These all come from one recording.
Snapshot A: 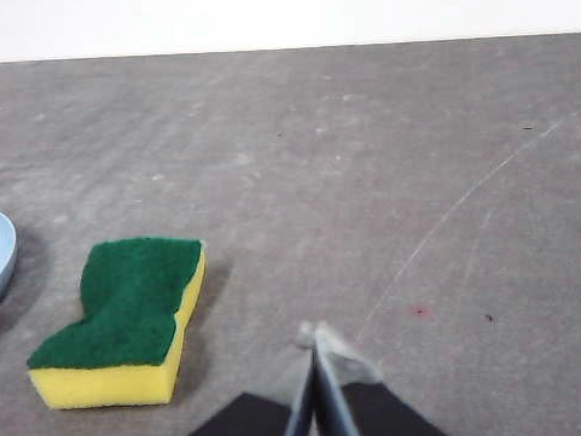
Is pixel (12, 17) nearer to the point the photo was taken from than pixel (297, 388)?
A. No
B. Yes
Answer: A.
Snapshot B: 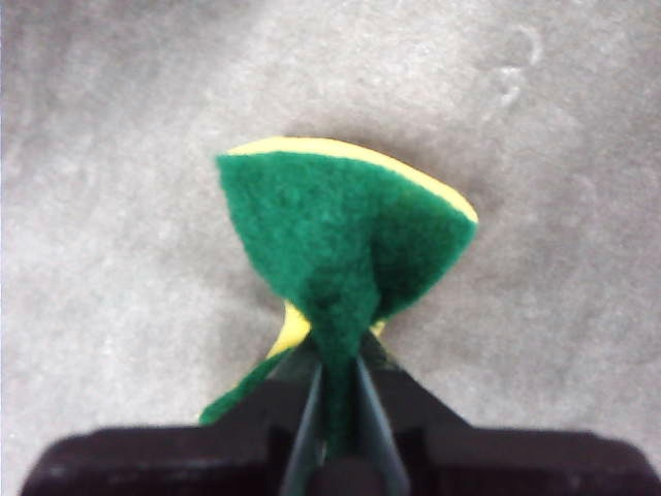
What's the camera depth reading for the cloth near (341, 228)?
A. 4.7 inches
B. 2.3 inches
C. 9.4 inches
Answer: A.
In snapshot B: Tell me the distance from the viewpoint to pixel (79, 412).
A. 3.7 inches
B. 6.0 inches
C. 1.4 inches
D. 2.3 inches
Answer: B.
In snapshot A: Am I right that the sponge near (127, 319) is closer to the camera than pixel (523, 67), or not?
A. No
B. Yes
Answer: B.
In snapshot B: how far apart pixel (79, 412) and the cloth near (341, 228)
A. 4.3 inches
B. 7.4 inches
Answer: A.
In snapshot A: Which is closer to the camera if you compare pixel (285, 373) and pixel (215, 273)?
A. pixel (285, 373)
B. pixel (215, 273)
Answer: A.
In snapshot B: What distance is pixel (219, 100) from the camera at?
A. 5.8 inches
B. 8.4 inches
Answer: A.
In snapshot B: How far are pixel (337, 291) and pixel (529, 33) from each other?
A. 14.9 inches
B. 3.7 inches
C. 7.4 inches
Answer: B.
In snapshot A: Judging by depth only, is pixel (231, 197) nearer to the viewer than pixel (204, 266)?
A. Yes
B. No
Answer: B.
